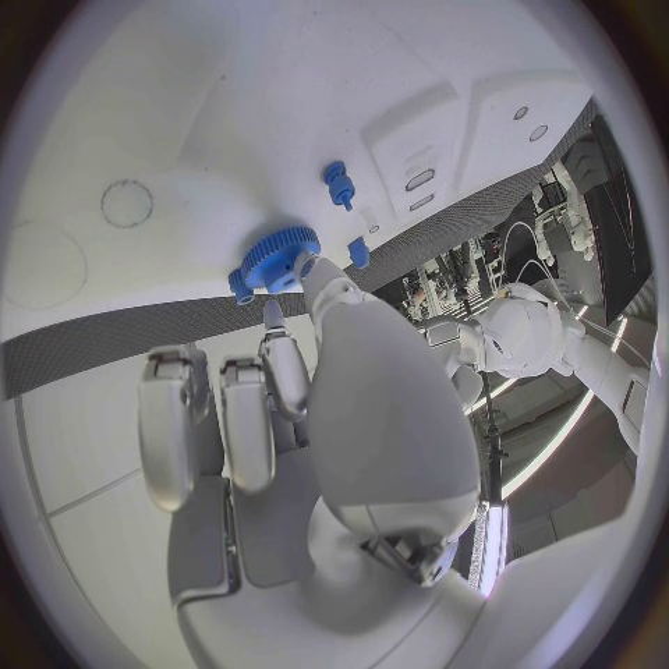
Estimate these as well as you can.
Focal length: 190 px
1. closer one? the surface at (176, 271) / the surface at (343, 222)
the surface at (176, 271)
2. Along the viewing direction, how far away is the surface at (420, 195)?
0.131 meters
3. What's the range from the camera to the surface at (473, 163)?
0.104 meters
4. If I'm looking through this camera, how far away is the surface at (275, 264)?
0.126 meters
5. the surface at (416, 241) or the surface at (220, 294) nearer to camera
the surface at (220, 294)
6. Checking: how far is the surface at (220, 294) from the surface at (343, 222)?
0.129 meters
